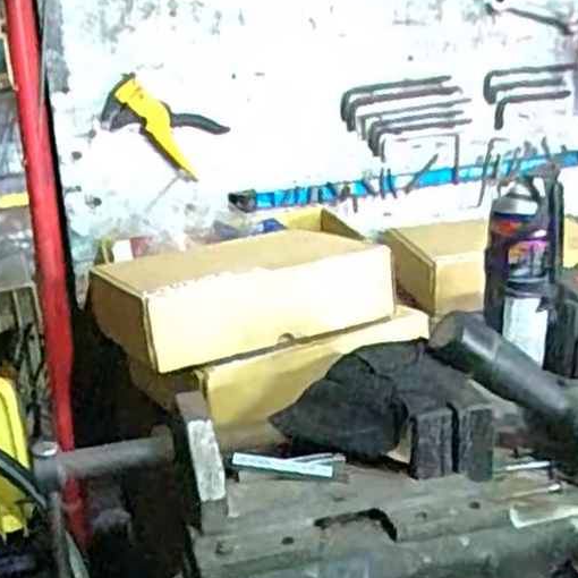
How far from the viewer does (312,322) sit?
890 millimetres

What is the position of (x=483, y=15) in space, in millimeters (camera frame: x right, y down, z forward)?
(298, -421, 1354)

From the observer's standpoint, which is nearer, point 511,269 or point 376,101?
point 511,269

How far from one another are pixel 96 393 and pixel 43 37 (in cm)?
53.7

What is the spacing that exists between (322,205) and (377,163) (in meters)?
0.12

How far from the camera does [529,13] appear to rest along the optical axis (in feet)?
4.50

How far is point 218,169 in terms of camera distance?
4.222ft

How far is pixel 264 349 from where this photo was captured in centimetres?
85.7

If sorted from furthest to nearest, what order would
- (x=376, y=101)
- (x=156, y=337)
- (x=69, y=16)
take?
(x=376, y=101), (x=69, y=16), (x=156, y=337)

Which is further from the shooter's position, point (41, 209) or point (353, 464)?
point (41, 209)

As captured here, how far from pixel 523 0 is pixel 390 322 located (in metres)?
0.69

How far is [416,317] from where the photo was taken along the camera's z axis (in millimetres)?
947

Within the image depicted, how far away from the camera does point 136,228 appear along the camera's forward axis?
1.26 meters

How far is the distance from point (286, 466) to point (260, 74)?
2.410 feet

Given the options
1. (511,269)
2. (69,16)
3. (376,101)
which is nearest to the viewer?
(511,269)

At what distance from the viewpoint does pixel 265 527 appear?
2.256 feet

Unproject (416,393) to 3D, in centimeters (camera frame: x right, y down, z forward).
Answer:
(10.7, 8.9, 73.9)

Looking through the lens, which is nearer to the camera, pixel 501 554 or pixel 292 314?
pixel 501 554

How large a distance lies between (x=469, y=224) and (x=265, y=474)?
82.2 cm

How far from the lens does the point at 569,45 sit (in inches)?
55.31

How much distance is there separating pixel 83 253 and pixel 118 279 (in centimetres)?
41.2

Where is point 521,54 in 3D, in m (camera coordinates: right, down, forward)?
(0.371, -0.375, 1.412)

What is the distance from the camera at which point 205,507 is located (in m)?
0.68
